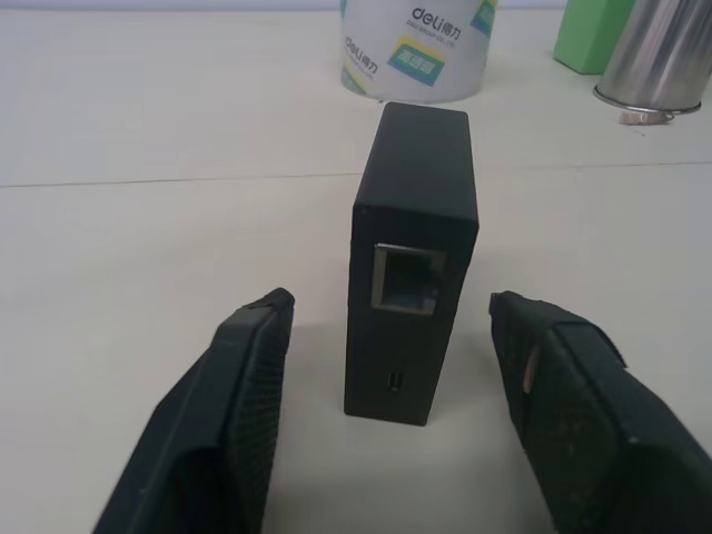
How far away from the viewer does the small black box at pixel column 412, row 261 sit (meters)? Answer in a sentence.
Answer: The small black box at pixel column 412, row 261 lies at roughly 0.078 meters from the camera.
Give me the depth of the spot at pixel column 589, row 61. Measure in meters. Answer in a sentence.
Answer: Seen from the camera, the spot at pixel column 589, row 61 lies at a depth of 0.318 meters.
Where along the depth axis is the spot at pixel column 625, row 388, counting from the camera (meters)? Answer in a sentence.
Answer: From the viewpoint of this photo, the spot at pixel column 625, row 388 is 0.062 meters away.
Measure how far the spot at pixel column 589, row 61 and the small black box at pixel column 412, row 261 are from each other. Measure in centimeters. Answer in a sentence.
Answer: The estimated distance from the small black box at pixel column 412, row 261 to the spot at pixel column 589, row 61 is 32.6 centimeters.
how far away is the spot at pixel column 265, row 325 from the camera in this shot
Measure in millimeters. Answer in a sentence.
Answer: The spot at pixel column 265, row 325 appears at a camera distance of 79 millimeters.
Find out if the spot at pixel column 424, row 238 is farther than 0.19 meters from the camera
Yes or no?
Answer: No.
